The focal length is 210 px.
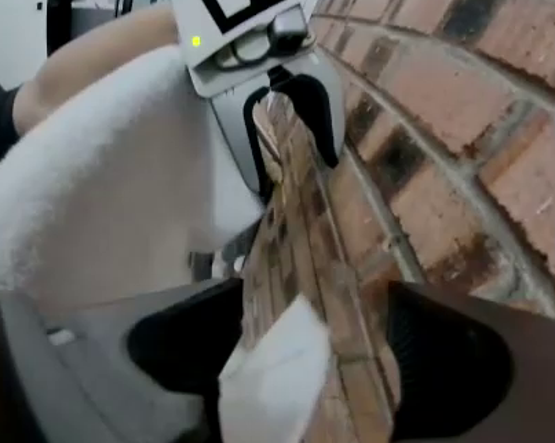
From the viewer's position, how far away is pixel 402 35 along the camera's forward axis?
12.1 cm

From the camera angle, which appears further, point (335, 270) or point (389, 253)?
point (335, 270)

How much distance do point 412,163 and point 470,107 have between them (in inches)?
2.10

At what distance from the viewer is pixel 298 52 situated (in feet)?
0.44

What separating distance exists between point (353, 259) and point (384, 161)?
89 mm

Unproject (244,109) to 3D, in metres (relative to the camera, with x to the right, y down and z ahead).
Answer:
(-0.029, -0.090, 0.154)

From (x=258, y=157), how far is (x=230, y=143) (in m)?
0.03

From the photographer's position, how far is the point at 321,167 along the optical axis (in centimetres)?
25.2

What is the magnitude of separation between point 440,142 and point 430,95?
3.9 centimetres

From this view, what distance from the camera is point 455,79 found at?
0.272 ft

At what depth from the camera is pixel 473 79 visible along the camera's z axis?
71 millimetres

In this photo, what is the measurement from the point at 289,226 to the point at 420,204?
223mm

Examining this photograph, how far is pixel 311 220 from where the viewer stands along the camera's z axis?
0.855ft

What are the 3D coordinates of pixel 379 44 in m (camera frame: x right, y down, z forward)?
(0.104, -0.185, 0.152)

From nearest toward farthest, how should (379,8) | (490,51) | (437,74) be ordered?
1. (490,51)
2. (437,74)
3. (379,8)

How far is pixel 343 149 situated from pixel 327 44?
0.806 ft

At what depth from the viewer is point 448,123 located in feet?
0.30

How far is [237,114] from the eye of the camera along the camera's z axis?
0.15 metres

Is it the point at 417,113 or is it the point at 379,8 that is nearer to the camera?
the point at 417,113

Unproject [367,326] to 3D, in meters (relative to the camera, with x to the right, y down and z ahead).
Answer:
(0.067, 0.086, 0.151)

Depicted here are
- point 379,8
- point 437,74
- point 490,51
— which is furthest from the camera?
point 379,8

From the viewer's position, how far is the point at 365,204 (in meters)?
0.17
